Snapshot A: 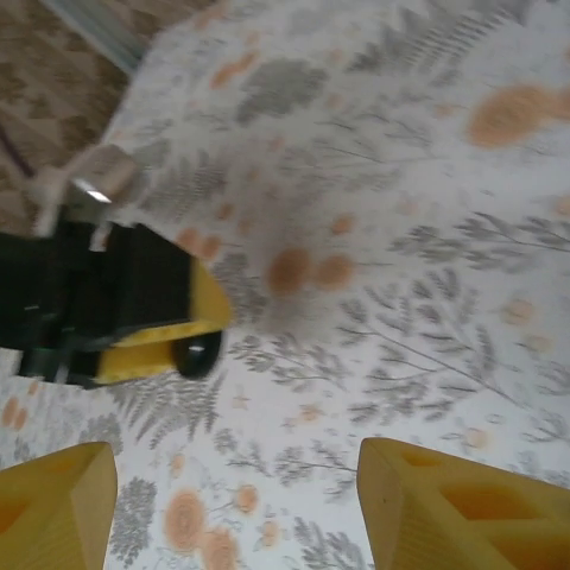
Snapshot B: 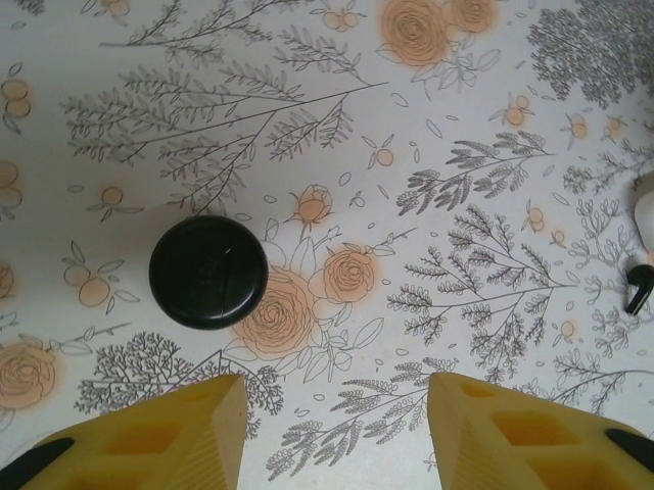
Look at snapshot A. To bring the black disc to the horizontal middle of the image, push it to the right.
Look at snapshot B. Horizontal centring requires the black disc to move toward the right.
